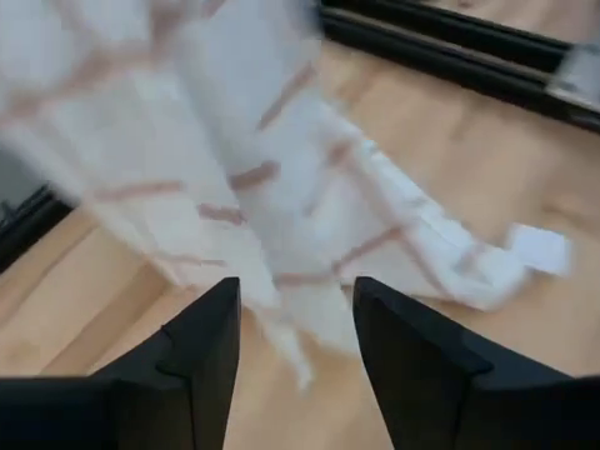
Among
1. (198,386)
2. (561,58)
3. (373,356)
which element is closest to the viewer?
(198,386)

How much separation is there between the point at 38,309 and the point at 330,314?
0.22m

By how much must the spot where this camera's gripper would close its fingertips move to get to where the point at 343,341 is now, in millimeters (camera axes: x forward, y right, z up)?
(155, 27, -55)

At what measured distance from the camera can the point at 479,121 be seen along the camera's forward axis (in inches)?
14.16

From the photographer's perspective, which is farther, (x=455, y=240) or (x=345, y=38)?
(x=345, y=38)

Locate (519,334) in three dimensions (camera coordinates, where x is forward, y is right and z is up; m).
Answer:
(0.263, 0.136, -0.068)

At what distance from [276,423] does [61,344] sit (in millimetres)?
166

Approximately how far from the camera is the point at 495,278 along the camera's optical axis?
0.27 metres

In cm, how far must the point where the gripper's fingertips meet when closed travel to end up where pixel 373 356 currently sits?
2.5

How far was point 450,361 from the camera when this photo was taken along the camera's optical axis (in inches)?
2.54

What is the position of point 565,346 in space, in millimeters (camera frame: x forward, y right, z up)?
(257, 160, -74)

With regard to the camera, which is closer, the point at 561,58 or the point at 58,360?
the point at 58,360

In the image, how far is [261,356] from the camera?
0.870 ft

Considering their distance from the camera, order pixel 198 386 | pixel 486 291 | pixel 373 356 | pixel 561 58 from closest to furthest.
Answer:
pixel 198 386, pixel 373 356, pixel 486 291, pixel 561 58

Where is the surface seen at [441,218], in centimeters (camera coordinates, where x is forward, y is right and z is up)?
(29.1, 9.8, 0.5)

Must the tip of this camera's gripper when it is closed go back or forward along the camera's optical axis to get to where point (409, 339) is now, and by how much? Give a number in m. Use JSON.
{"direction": "back", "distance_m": 0.033}

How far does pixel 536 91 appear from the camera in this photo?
0.35 metres

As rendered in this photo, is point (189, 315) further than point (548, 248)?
No

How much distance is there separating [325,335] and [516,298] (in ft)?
0.42

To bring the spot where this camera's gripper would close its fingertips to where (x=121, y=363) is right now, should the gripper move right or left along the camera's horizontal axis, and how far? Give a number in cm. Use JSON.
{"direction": "left", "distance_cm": 2.7}

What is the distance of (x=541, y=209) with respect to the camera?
1.017 ft

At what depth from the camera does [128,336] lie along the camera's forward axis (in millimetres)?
278

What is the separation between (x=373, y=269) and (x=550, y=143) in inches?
7.42

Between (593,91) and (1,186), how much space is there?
5.599ft

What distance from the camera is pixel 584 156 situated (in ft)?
1.09

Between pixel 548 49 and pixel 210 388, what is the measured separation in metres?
0.41

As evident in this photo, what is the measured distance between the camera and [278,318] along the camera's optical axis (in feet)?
0.88
